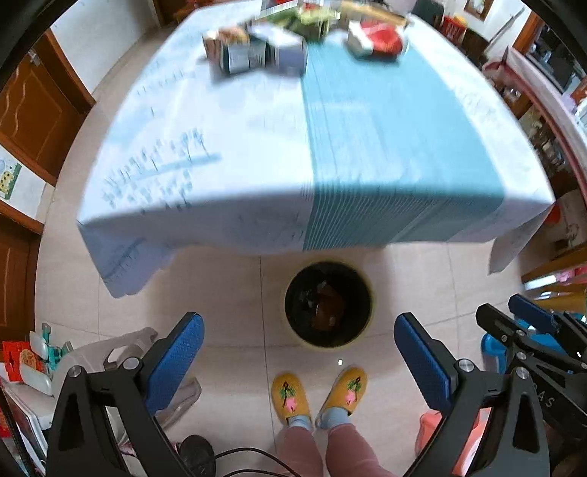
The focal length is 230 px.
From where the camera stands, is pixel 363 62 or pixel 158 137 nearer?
pixel 158 137

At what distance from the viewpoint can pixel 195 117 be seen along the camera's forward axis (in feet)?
0.64

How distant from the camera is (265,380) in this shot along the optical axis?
690 mm

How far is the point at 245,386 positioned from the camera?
2.233 ft

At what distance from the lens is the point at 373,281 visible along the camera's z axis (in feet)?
2.60

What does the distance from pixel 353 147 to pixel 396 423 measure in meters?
0.96

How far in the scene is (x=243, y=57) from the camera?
0.20 m

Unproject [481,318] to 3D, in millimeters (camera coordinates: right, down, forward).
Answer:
(140, 58, 123)

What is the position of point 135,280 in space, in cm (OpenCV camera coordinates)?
(-22.2, 5.6, 26.9)

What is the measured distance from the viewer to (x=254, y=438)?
0.61 meters

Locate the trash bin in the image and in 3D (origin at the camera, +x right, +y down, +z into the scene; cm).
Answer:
(367, 296), at (19.0, 14.8, 56.2)

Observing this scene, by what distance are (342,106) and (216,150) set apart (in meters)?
0.13

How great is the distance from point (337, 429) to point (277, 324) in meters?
0.41

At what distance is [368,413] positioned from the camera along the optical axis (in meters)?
0.64

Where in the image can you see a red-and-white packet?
(377,39)

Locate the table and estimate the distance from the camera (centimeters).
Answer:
[259,153], 18.1 centimeters

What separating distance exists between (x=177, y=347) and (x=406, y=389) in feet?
3.00

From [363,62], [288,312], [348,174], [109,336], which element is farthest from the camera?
[109,336]

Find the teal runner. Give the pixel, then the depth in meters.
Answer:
(392,145), 0.188 meters

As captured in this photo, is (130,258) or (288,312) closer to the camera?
(130,258)

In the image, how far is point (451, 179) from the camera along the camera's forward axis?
180mm
